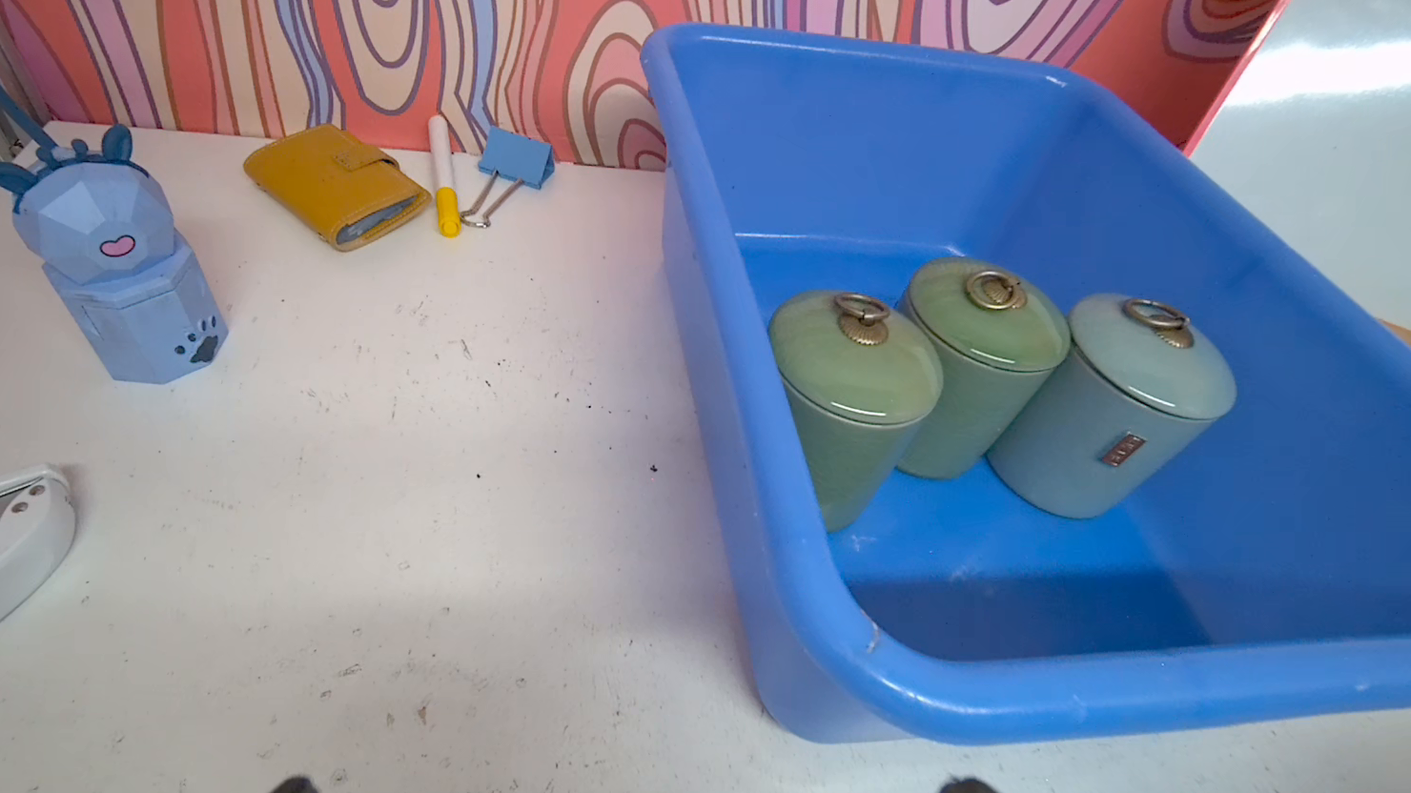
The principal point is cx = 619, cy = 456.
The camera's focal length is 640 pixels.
> How is the yellow wallet positioned relative to the camera? Give its x, y, z in centimeters, where the axes are x right, y forward, z up.
[-19.6, 42.7, 17.1]
